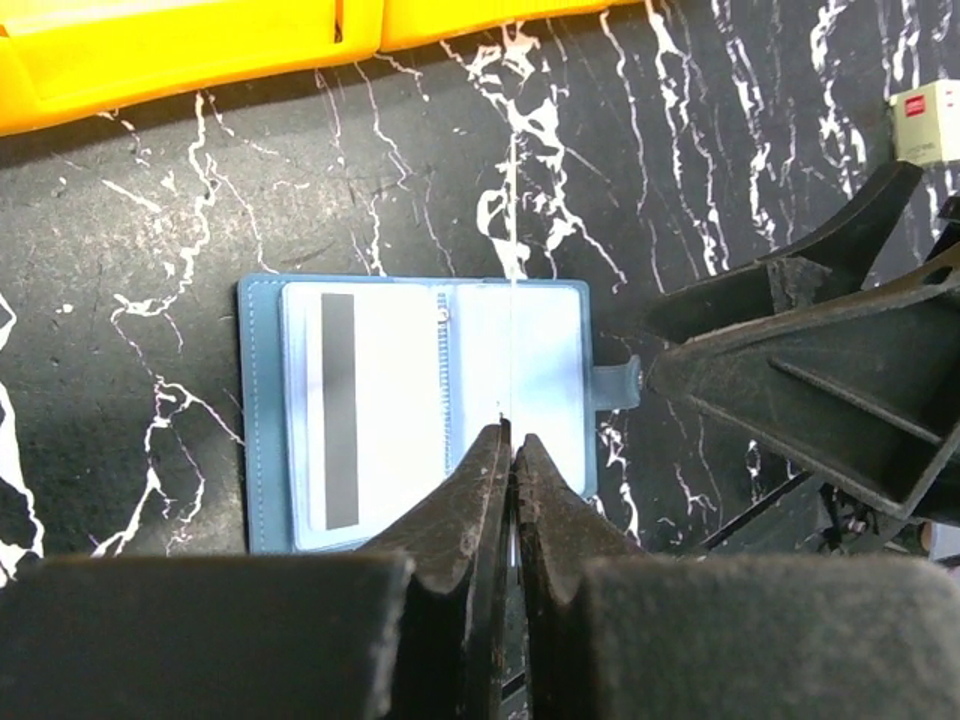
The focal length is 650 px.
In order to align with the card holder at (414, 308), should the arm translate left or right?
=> Left
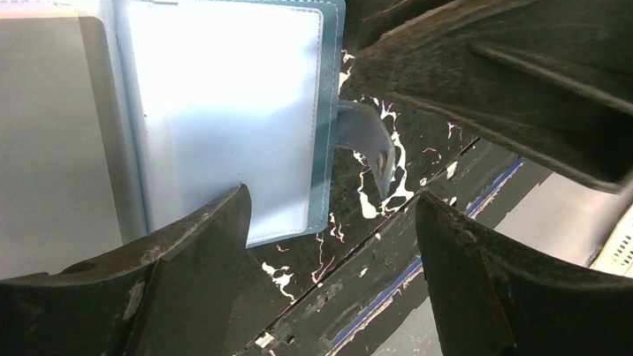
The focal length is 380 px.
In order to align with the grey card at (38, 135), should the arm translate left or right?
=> Left
